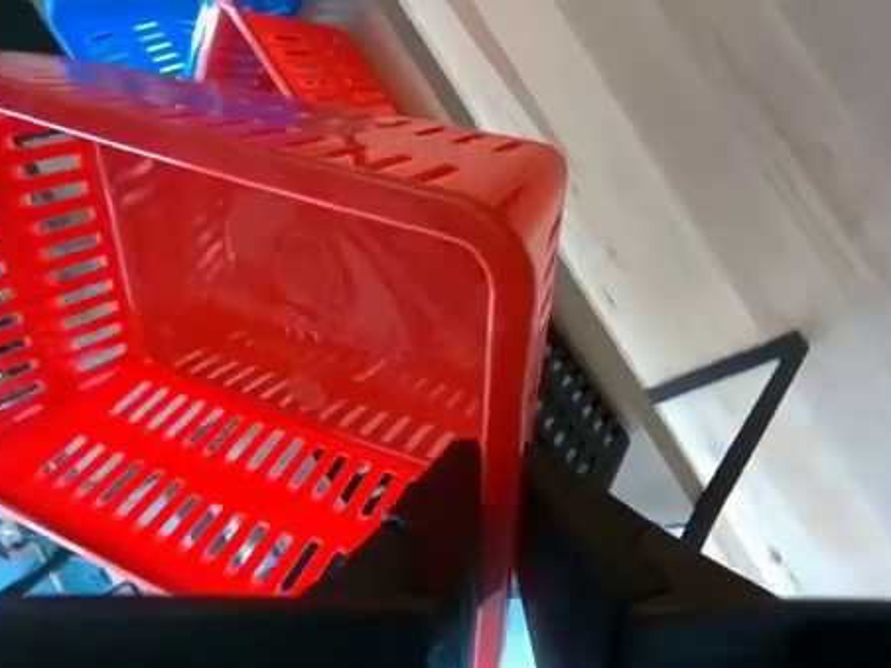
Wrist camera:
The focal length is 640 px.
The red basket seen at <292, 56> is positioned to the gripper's left.
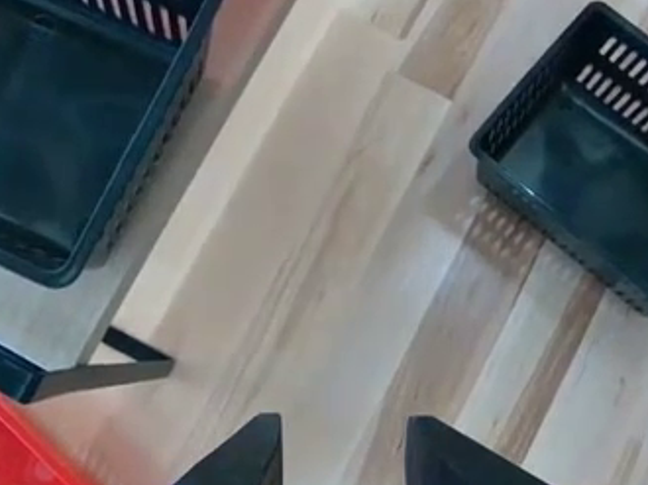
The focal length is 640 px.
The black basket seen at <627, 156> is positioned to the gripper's right.
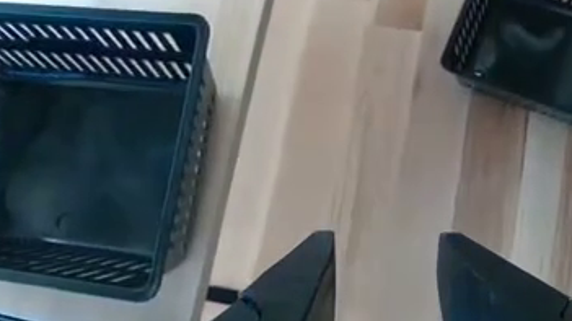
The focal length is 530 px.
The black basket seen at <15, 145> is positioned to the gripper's left.
